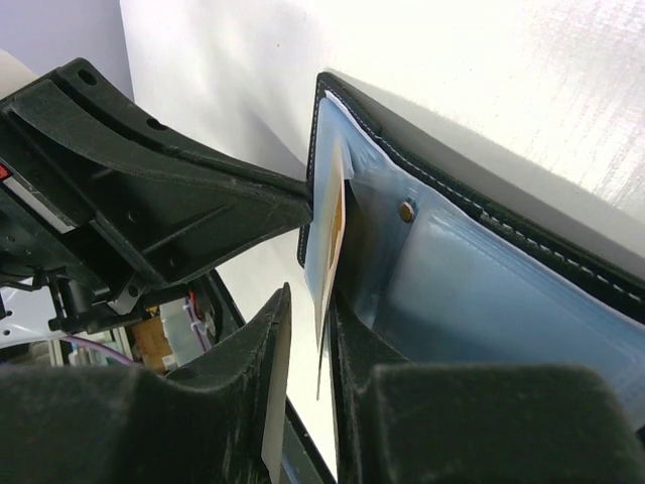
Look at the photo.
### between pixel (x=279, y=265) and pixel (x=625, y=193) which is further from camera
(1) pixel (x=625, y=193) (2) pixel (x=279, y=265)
(2) pixel (x=279, y=265)

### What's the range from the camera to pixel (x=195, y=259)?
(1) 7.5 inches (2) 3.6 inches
(1) 7.5 inches

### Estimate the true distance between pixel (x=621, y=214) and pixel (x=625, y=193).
0.2 inches.

